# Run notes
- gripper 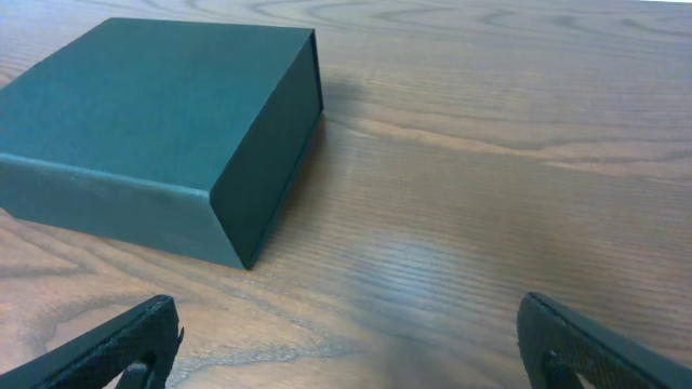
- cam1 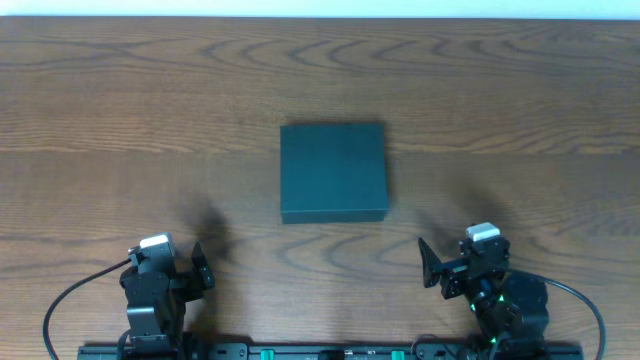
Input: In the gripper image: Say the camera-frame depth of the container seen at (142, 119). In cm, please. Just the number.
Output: 21.8
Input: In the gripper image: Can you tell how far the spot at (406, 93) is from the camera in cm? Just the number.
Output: 36.0
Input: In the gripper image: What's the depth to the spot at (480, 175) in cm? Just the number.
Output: 28.3
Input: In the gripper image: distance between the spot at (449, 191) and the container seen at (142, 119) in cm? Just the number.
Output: 22.1
